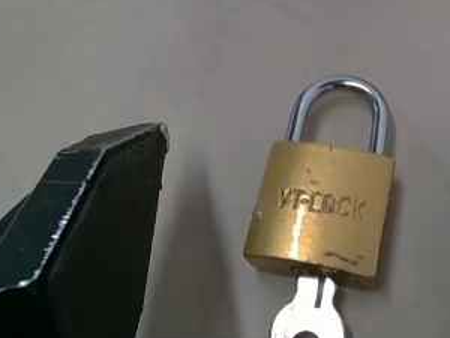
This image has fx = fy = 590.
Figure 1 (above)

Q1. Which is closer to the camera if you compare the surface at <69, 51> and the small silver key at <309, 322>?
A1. small silver key at <309, 322>

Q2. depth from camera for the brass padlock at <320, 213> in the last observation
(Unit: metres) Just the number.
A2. 0.101

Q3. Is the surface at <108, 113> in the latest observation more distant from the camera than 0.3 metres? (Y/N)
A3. N

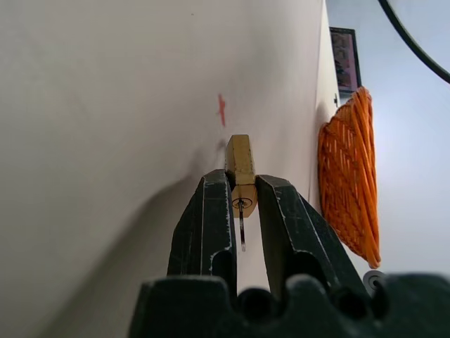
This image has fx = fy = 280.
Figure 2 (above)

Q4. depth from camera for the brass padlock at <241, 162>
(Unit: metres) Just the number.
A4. 0.120

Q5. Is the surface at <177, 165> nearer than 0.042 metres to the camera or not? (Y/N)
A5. N

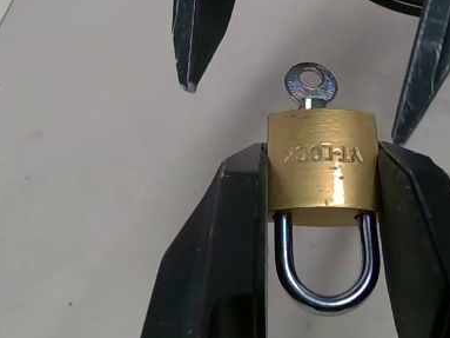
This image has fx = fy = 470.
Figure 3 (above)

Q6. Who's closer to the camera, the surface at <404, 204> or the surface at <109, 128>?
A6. surface at <404, 204>

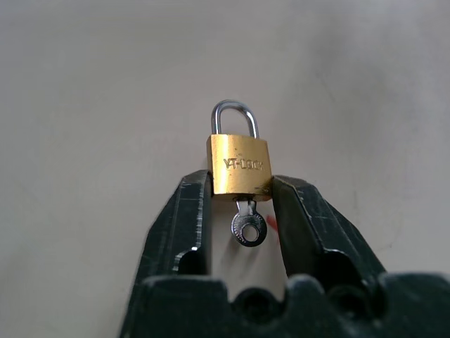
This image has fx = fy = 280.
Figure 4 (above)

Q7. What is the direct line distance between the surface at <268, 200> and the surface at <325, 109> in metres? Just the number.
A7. 0.075

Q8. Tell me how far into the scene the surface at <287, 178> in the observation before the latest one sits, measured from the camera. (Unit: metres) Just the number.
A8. 0.096

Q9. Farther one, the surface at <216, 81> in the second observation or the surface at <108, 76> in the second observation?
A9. surface at <216, 81> in the second observation

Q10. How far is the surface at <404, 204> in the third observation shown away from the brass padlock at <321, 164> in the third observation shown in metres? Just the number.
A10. 0.022

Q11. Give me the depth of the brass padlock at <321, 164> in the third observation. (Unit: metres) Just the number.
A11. 0.096

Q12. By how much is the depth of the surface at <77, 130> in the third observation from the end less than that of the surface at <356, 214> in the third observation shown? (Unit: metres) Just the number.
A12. 0.029

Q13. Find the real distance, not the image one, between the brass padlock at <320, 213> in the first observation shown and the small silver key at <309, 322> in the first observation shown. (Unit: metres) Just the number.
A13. 0.018

